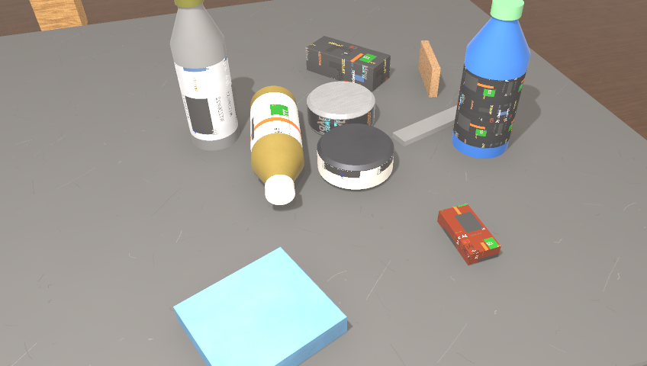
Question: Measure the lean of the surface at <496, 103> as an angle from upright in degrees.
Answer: 0

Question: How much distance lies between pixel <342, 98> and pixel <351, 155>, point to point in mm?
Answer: 113

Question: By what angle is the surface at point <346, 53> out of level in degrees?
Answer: 0

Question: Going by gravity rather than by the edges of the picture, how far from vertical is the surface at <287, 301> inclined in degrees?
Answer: 90

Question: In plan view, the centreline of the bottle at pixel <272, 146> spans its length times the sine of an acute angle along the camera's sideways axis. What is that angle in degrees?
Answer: 5

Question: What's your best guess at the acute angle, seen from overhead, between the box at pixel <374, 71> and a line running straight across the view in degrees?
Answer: 36

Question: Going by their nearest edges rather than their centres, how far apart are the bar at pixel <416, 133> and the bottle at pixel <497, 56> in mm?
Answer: 12

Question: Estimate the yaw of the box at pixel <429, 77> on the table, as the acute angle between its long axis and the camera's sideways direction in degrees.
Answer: 87

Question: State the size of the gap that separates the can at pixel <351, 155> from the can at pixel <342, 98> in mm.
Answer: 12

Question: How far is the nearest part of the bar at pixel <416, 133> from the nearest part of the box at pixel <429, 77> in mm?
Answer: 37

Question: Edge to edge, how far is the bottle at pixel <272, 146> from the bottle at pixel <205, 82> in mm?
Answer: 17

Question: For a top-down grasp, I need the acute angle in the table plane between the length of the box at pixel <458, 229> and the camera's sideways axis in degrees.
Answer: 72

